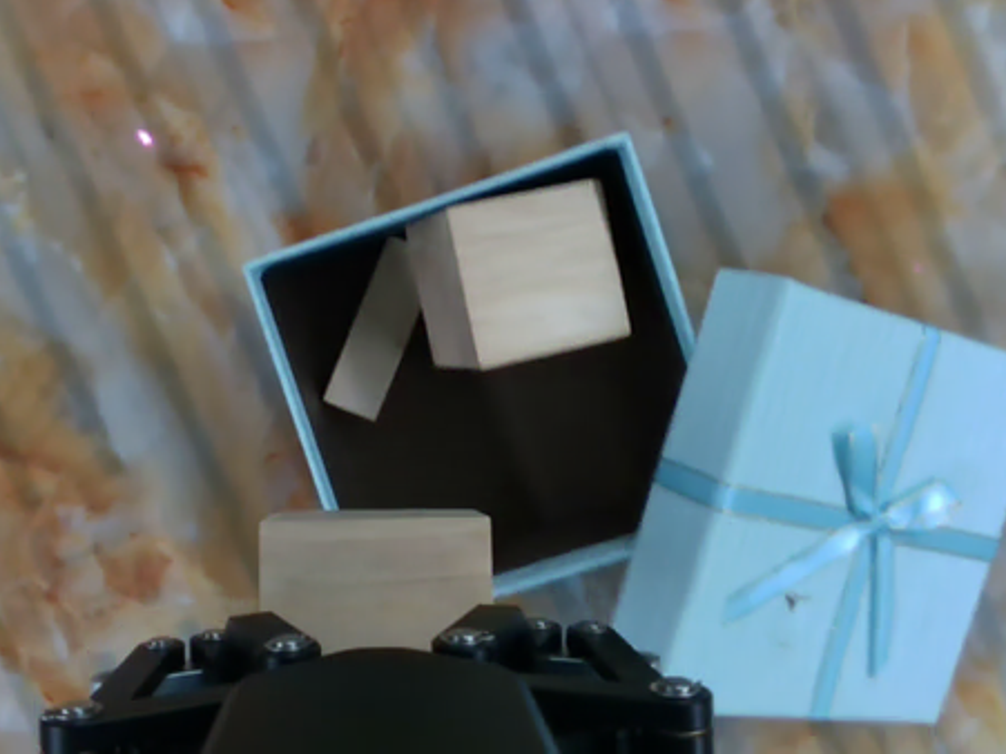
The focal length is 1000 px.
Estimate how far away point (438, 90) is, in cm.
42.3
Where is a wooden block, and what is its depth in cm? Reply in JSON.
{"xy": [511, 253], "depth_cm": 36.0}
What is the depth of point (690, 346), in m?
0.36
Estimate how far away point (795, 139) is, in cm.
41.6
